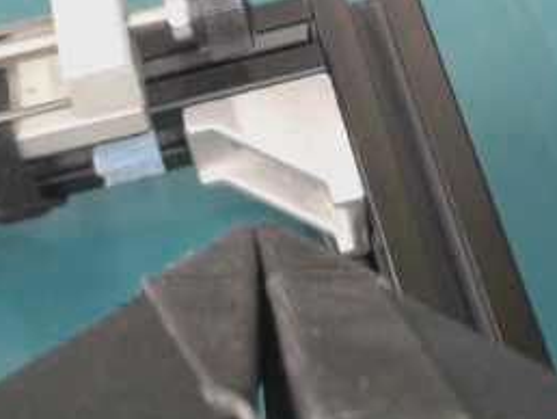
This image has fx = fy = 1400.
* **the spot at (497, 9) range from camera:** 307 mm
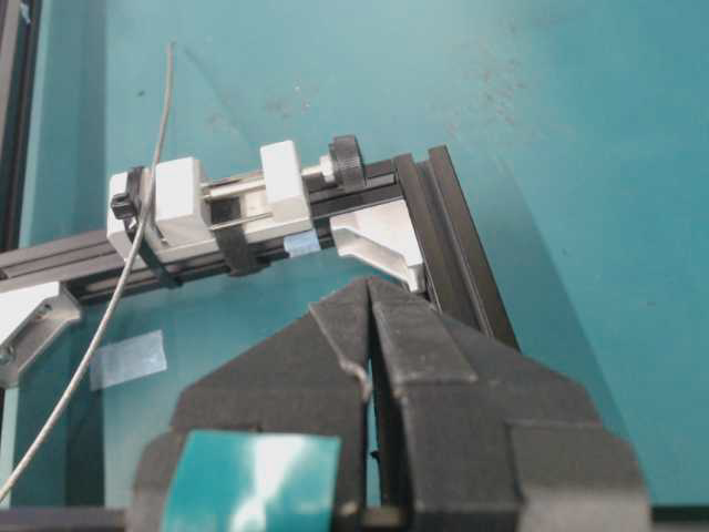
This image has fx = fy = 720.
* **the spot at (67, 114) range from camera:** 362 mm
